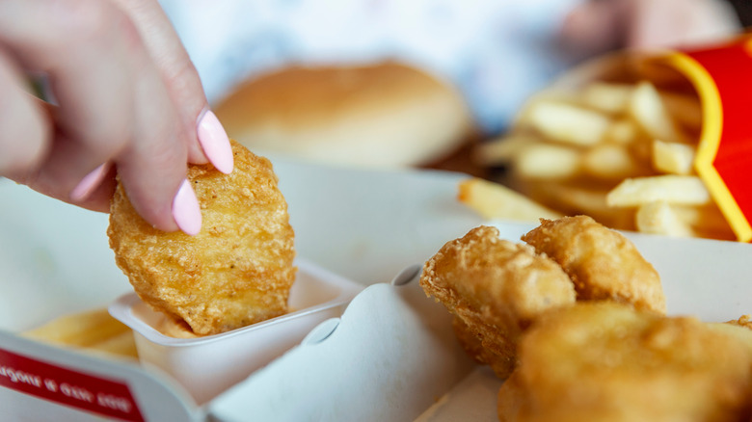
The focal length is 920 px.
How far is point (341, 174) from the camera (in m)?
0.31
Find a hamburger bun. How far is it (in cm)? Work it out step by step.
Position in the image: (349, 115)
Endpoints: (214, 111), (470, 120)
Span in the image = √((470 - 214)² + (120 - 111)²) = 256 px
Real span ≈ 11.3 cm
Depth = focal length × real span / span in the image = 920 × 11.3 / 256 = 40.6 cm
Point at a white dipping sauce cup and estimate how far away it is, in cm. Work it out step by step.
Position in the image: (236, 344)
Endpoints: (140, 359), (363, 286)
Span in the image = √((363 - 140)² + (359 - 286)²) = 235 px
Real span ≈ 5.3 cm
Depth = focal length × real span / span in the image = 920 × 5.3 / 235 = 20.7 cm
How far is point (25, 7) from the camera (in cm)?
15.8
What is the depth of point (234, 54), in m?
0.53
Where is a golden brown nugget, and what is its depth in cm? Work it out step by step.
Position in the image: (215, 254)
Endpoints: (130, 281), (288, 220)
Span in the image = √((288 - 130)² + (281 - 220)²) = 169 px
Real span ≈ 3.8 cm
Depth = focal length × real span / span in the image = 920 × 3.8 / 169 = 20.7 cm
